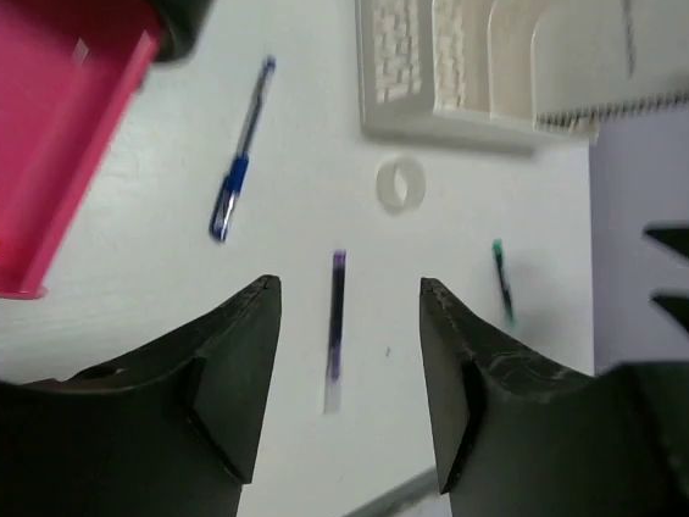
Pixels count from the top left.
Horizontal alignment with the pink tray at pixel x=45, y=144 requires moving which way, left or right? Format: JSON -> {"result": "left"}
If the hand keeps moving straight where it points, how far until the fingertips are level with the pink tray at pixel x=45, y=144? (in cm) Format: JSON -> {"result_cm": 5.0}
